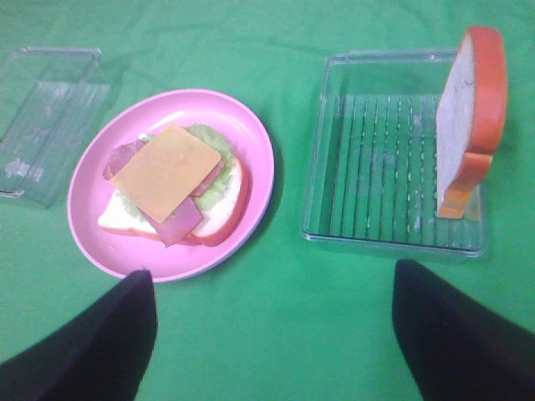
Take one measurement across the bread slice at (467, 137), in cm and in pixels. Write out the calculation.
Physical size ≈ 14.4 cm
Opposite edges: (456, 218), (483, 27)
Apparent size = √((483 - 456)² + (218 - 27)²) = 193 px
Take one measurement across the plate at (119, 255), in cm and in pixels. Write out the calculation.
Physical size ≈ 20.5 cm
Opposite edges: (70, 185), (272, 185)
Apparent size = 272 - 70 = 202 px
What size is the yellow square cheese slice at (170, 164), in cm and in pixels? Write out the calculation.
Physical size ≈ 8.6 cm
Opposite edges: (134, 202), (196, 138)
Apparent size = √((196 - 134)² + (202 - 138)²) = 89 px
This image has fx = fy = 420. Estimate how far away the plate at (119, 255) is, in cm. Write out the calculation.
Depth = focal length × physical size / apparent size = 420 × 20.5 / 202 = 42.6 cm
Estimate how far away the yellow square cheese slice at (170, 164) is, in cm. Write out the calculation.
Depth = focal length × physical size / apparent size = 420 × 8.6 / 89 = 40.6 cm
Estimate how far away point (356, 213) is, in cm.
37.4
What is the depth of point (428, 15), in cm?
46.8
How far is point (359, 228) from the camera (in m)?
0.37
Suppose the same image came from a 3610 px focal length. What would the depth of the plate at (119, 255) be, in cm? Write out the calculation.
Depth = focal length × physical size / apparent size = 3610 × 20.5 / 202 = 366.4 cm
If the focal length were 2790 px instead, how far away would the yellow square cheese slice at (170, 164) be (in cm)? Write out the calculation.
Depth = focal length × physical size / apparent size = 2790 × 8.6 / 89 = 269.6 cm
